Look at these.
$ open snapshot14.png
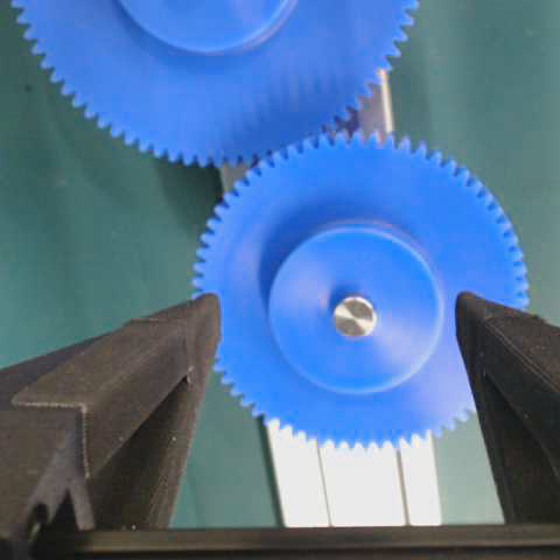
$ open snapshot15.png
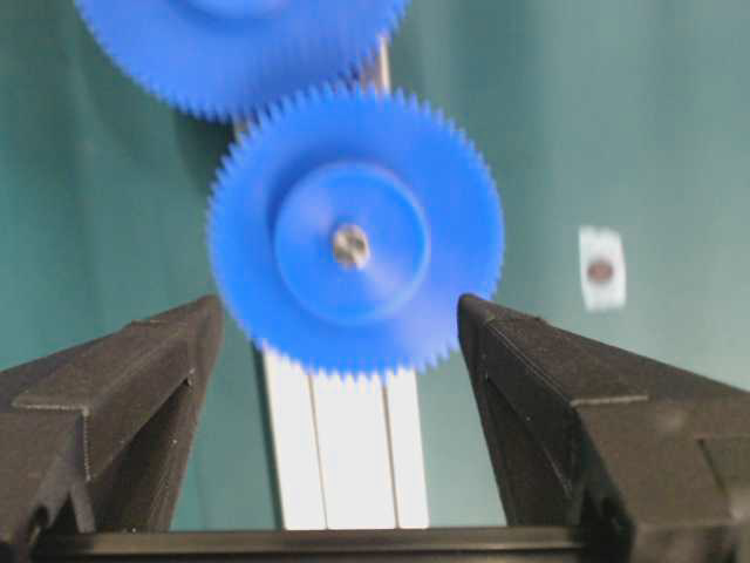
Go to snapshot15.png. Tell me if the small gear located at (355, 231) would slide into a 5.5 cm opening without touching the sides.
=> no
